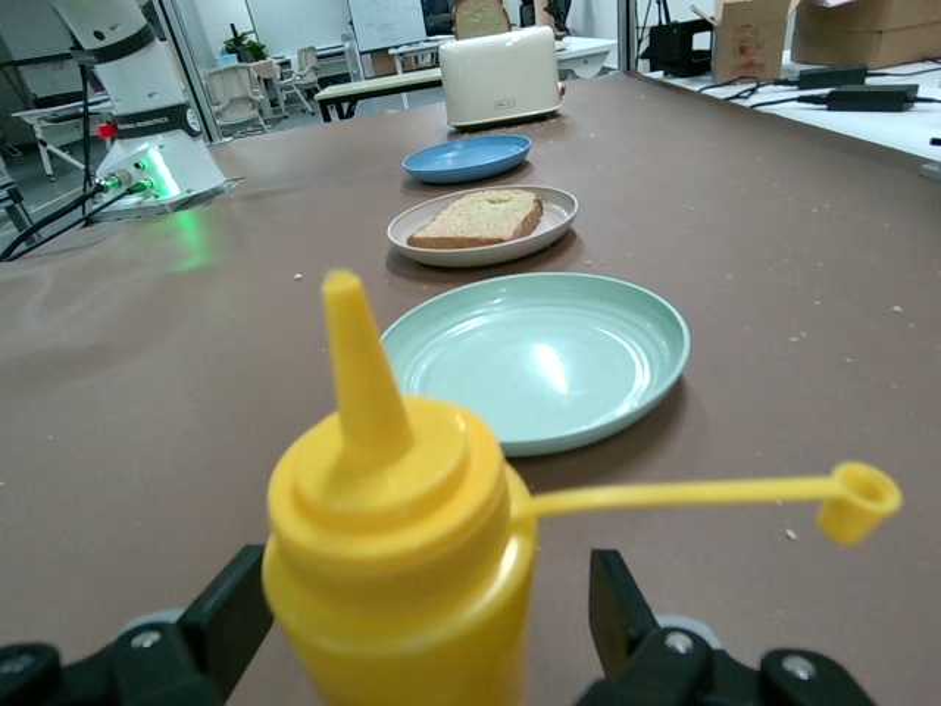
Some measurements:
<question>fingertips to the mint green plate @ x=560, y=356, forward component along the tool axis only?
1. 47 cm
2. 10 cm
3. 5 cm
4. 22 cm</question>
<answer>4</answer>
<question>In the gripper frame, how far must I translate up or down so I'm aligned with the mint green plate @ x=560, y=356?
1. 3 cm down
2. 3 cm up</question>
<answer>2</answer>
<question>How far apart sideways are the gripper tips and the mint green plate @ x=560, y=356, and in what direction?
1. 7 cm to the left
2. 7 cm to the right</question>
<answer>2</answer>
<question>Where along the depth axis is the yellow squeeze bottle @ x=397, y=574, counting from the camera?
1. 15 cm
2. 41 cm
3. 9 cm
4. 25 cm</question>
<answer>3</answer>
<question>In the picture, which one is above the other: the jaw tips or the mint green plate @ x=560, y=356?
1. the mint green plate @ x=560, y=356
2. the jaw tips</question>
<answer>1</answer>
